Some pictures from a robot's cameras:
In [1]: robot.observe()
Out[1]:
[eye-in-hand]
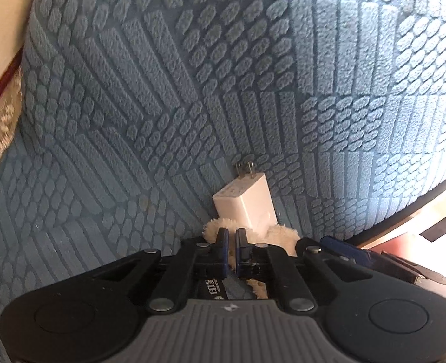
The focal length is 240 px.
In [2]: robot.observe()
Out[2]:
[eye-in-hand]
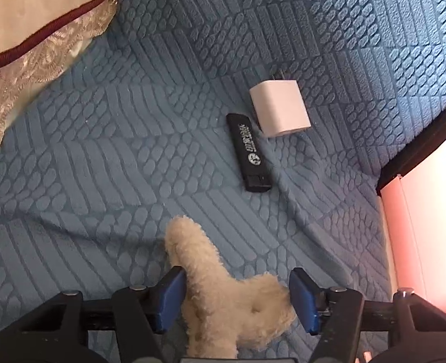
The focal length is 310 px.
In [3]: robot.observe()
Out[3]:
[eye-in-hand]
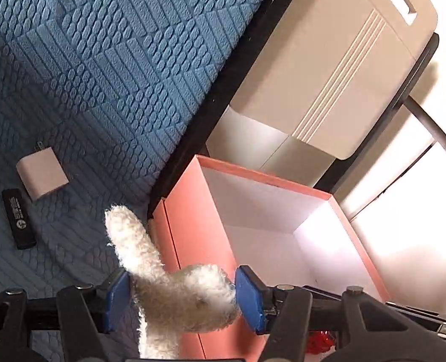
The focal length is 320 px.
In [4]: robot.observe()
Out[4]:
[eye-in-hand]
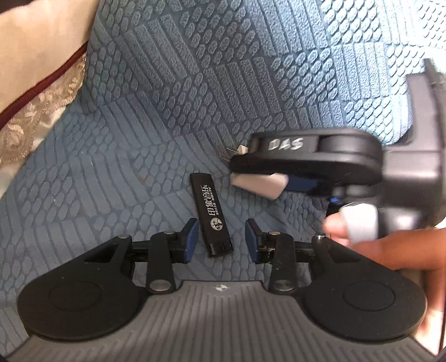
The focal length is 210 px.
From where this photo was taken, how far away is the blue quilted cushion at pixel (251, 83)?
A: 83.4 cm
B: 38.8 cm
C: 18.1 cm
C
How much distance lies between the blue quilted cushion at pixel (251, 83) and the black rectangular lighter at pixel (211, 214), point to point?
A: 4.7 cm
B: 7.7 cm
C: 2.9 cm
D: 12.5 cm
D
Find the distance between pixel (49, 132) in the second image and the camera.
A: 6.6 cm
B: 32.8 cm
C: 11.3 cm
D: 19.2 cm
D
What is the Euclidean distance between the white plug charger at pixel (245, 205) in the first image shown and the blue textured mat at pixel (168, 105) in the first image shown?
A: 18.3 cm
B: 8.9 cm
B
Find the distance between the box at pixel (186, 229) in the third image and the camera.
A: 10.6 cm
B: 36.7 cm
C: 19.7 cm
B
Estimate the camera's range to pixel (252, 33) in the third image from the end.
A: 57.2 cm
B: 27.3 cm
B
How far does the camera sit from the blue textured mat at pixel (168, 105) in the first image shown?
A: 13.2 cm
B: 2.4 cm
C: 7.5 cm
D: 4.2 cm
A
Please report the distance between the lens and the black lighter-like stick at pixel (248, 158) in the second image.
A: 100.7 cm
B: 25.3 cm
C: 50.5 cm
B
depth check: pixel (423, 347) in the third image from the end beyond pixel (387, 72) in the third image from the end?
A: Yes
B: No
B
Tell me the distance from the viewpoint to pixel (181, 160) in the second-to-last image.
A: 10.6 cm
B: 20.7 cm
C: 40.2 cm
C
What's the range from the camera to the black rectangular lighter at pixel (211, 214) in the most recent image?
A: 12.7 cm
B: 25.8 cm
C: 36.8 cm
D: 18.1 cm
D
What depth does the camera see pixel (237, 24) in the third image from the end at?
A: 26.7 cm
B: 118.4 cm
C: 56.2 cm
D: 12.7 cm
A
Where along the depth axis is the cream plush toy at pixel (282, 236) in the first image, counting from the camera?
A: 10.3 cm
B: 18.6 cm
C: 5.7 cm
B
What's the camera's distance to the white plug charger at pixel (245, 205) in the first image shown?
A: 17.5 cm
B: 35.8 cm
A
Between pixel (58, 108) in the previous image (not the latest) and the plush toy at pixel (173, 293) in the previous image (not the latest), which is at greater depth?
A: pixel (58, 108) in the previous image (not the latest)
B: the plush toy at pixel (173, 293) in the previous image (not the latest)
A
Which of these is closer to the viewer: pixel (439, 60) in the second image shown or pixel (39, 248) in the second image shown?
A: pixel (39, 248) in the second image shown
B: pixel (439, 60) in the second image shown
A
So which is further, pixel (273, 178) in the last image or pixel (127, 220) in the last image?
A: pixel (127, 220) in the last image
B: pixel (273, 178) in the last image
B
